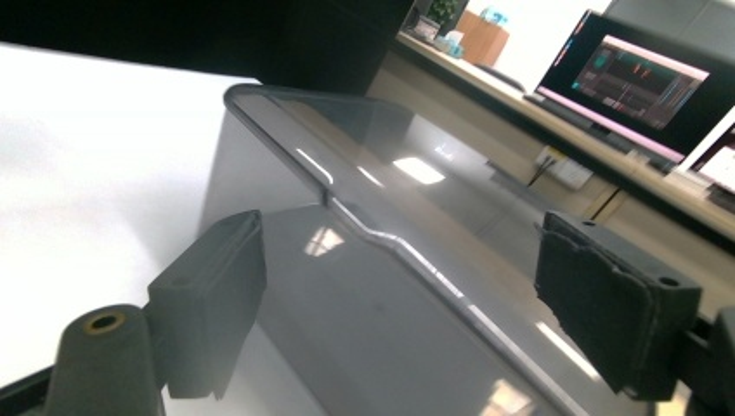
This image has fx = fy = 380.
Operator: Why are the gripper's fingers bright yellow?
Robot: The gripper's fingers are dark grey, not bright yellow.
Operator: From the camera, how far is the lit monitor at (x=650, y=78)? Roughly is fine.
Robot: 137 centimetres.
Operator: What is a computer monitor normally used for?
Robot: It is used to show pictures, text and other output from a computer.
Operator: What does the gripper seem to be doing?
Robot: Reaching for a grey plastic container
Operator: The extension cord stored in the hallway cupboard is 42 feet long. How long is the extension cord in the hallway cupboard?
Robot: 42 feet
